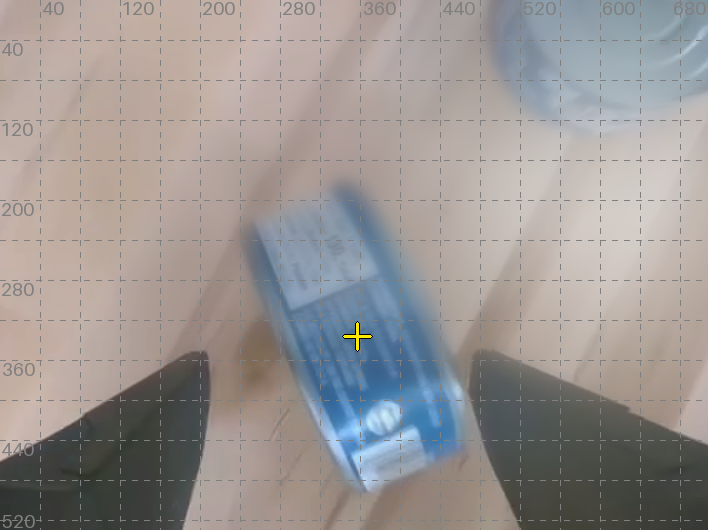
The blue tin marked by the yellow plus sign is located 0.01 m from the end effector's fingertips.
